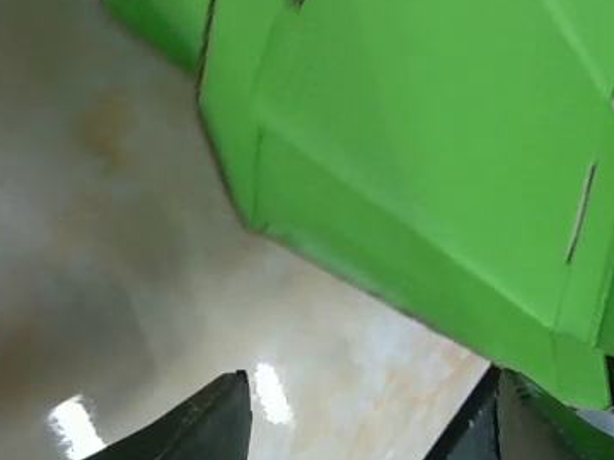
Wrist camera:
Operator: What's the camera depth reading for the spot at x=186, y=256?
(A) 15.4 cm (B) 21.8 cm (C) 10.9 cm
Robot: A
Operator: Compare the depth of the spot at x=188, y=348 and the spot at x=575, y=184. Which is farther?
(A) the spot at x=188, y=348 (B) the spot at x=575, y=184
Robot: B
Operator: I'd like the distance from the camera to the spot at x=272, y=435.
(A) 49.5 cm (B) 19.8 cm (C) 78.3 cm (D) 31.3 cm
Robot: B
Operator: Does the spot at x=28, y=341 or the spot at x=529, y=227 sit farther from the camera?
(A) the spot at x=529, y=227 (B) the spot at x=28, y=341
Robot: A
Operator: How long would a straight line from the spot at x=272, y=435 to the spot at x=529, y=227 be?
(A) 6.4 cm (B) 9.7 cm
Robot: B
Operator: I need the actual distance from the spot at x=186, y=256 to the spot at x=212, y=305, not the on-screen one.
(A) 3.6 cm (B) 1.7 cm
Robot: B
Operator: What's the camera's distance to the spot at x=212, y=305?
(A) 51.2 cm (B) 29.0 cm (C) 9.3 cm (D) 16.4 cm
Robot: D
